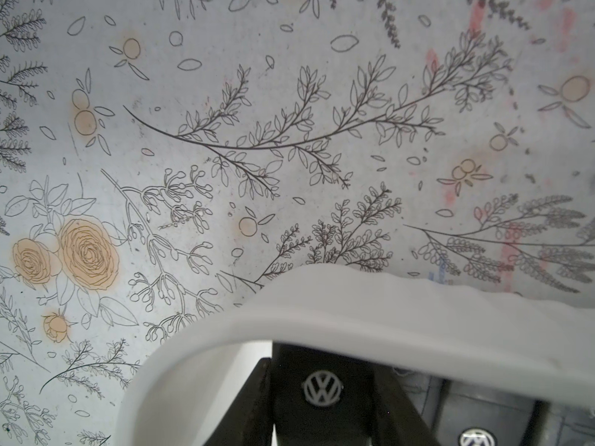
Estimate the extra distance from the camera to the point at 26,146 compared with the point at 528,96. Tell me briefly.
Approximately 6.0 centimetres.
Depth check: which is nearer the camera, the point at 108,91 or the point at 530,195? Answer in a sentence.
It's the point at 530,195.
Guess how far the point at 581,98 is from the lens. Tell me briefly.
Estimated at 8.1 centimetres.
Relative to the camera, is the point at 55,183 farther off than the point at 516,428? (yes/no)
Yes
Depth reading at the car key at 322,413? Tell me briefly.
7.4 centimetres, roughly.
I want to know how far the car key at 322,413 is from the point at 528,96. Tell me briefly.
Approximately 12.3 centimetres.
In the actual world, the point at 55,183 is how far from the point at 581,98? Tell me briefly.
About 23.8 centimetres, straight-line.
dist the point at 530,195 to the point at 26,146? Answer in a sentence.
My estimate is 24.0 centimetres.
